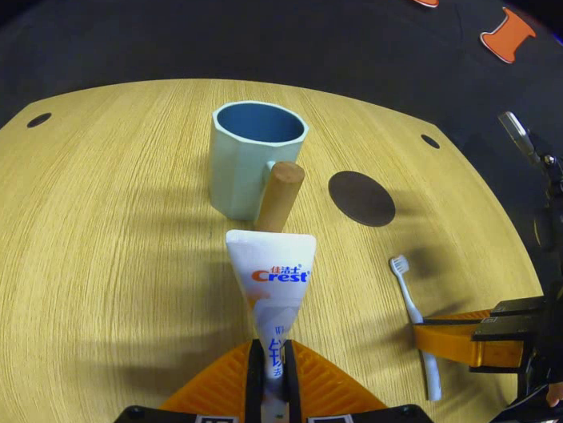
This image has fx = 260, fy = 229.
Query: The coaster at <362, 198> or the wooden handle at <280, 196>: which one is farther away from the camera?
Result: the coaster
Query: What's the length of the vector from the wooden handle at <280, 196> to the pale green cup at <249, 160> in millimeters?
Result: 43 millimetres
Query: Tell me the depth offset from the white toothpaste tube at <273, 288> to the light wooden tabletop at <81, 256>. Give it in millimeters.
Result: 50 millimetres
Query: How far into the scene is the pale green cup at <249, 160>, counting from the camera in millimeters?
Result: 196 millimetres
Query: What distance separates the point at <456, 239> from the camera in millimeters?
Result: 325 millimetres
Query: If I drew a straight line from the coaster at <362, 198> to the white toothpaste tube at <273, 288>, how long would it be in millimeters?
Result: 226 millimetres
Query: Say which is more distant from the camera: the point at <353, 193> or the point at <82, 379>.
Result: the point at <353, 193>
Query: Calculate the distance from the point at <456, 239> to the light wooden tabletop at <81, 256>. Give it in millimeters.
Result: 477 millimetres
